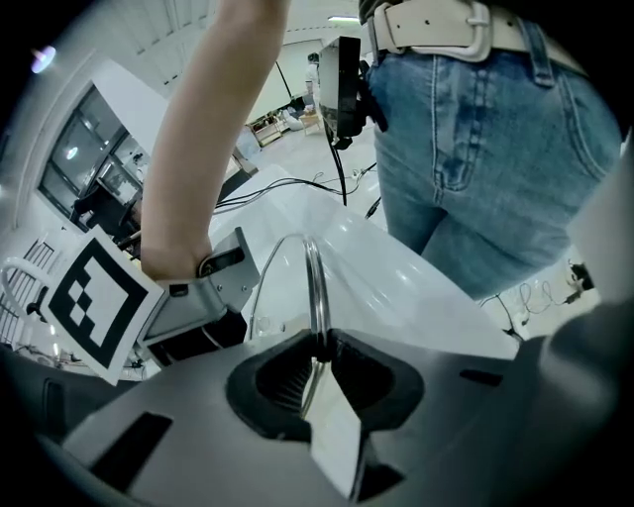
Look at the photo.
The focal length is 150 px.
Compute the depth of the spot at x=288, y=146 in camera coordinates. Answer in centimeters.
273.4 centimeters

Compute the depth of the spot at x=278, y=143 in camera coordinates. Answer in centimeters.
303.8 centimeters

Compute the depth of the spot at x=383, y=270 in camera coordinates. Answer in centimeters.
14.7 centimeters

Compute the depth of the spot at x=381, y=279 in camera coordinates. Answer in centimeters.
14.5 centimeters

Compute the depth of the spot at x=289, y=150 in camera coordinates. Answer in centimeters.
260.3 centimeters

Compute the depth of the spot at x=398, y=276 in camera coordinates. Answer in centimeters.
13.8 centimeters

